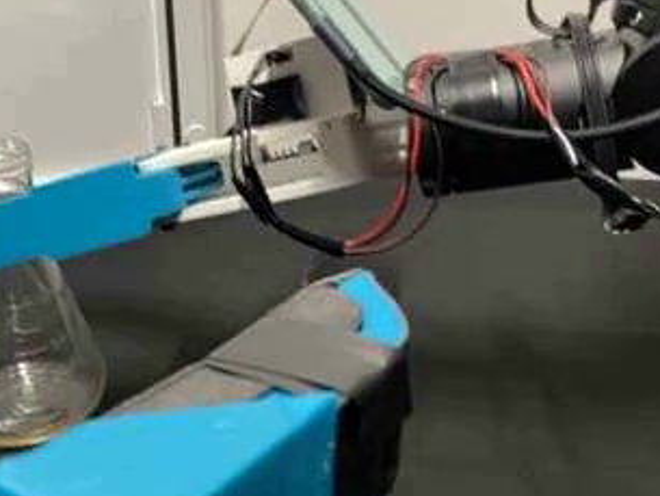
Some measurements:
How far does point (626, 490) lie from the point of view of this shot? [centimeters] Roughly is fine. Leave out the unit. 42
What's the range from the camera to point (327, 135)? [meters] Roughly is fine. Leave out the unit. 0.42
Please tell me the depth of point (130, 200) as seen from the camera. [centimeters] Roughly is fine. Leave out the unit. 41
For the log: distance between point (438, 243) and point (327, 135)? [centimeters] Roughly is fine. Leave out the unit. 24
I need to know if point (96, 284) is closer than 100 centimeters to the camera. yes
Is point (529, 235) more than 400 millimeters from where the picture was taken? yes
